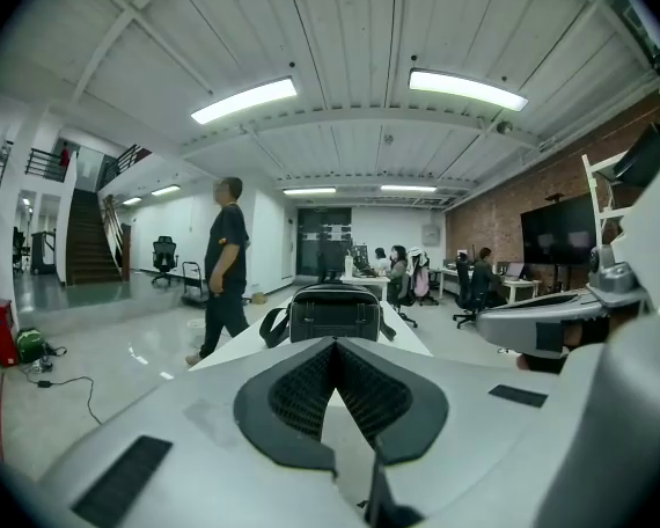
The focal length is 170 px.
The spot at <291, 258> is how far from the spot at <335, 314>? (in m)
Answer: 5.02 m.
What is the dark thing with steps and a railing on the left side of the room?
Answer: A staircase
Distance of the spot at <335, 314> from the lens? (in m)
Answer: 0.46 m.
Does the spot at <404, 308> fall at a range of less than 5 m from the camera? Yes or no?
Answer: Yes.
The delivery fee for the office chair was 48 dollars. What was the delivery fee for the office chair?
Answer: The delivery fee was 48 dollars.
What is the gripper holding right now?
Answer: Nothing
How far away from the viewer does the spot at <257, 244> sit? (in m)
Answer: 3.57 m.
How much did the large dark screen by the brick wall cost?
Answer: The photo can't show what the screen cost.
